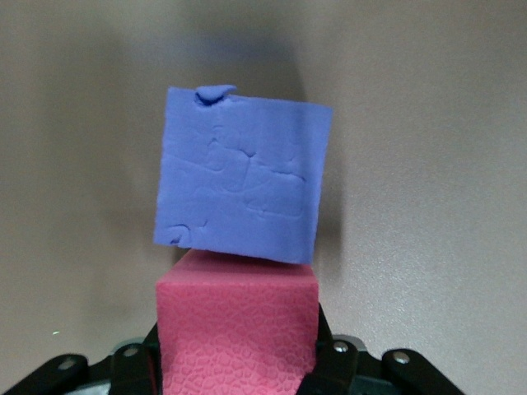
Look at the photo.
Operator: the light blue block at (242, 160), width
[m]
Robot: 0.060 m
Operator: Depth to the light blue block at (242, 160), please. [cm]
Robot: 11.7 cm
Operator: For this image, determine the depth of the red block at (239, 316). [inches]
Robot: 4.5 in
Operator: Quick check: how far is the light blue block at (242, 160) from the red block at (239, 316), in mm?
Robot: 56 mm
